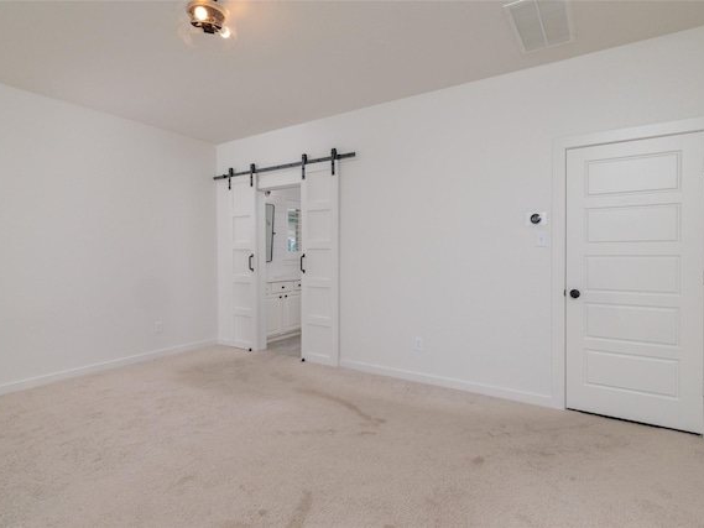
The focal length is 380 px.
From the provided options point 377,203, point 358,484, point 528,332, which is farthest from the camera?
point 377,203

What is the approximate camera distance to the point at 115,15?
239cm

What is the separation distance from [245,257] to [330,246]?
1.44m

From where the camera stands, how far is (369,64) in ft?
9.78

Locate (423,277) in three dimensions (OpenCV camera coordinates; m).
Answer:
(0.68, 0.13, 3.54)

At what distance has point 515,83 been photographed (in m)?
3.07

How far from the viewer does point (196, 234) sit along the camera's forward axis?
16.3 feet

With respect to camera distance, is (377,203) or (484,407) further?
(377,203)

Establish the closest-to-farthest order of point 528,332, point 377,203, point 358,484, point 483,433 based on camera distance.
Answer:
point 358,484, point 483,433, point 528,332, point 377,203

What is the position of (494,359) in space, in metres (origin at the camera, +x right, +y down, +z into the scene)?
(1.22, 0.82, 3.19)

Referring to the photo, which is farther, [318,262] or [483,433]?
[318,262]

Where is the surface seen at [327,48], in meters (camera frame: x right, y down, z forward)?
(-0.18, -1.57, 2.75)

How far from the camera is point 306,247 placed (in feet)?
14.1

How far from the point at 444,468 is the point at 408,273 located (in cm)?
184

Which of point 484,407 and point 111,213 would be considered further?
point 111,213

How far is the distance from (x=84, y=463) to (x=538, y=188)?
3.62m

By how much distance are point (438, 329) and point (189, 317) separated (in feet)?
10.5

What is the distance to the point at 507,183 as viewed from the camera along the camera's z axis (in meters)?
3.11

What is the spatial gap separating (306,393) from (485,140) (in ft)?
8.85

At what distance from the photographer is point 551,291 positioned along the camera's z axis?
294 cm

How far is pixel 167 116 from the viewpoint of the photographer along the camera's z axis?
4.12m

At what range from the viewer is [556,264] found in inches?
115

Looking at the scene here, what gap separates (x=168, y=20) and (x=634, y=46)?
3.19 m
